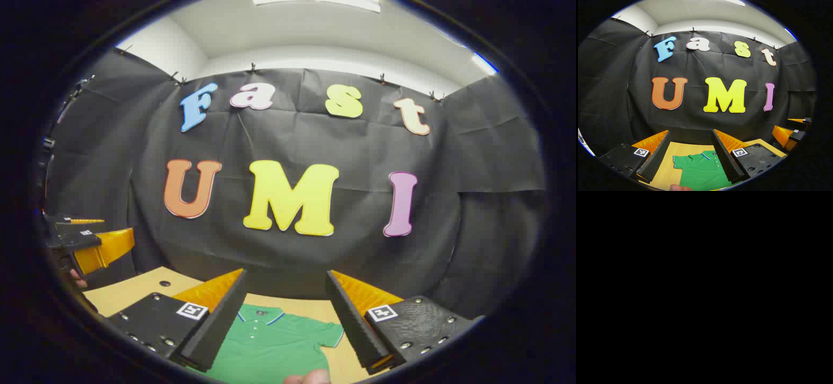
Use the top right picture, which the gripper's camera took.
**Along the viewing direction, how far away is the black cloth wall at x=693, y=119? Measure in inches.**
23.5 in

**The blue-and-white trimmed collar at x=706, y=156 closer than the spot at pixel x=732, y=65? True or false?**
true

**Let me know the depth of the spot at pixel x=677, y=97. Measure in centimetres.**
60.5 cm

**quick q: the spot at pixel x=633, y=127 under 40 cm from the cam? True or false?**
false

